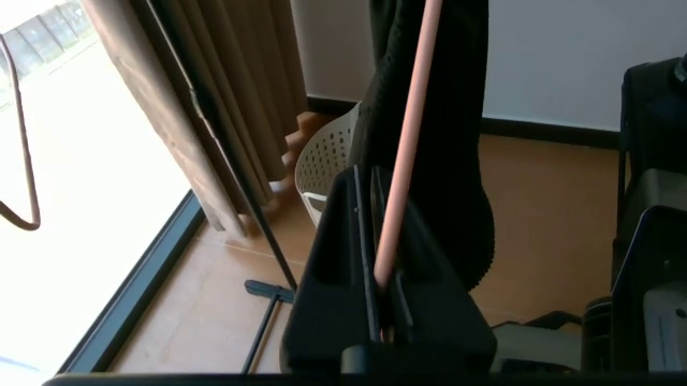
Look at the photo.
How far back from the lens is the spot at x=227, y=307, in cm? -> It's roughly 119cm from the lens.
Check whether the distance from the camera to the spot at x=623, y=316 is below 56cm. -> Yes
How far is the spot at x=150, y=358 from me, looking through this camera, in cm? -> Depth: 110cm.
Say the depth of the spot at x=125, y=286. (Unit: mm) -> The camera is 1219mm from the spot at x=125, y=286.
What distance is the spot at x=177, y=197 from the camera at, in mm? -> That's 1443mm.
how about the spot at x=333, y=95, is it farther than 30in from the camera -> Yes
